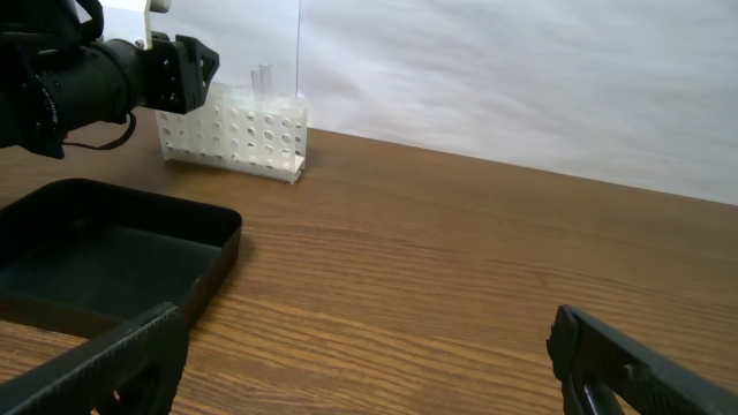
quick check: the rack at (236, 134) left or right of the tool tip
Left

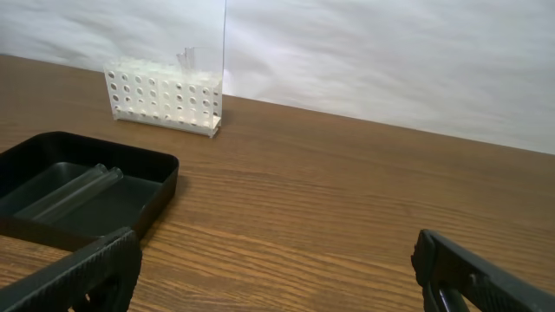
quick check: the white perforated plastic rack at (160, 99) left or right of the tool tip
Left

